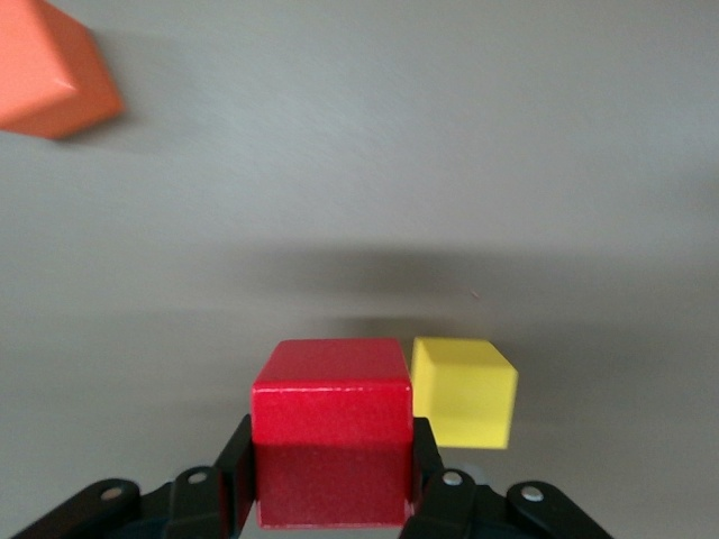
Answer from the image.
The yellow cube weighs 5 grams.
Could you estimate how far pixel (546, 203) is from the camera?
27.4 cm.
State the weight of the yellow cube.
5 grams
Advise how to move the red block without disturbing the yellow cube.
Grip the red block firmly by its sides and lift it straight up before moving it away from the yellow cube.
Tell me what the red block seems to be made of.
It seems to be made of painted wood or a similar hard material with a glossy finish.
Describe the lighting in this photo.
The lighting is soft and somewhat dim, with blurry shadows on the grey surface.
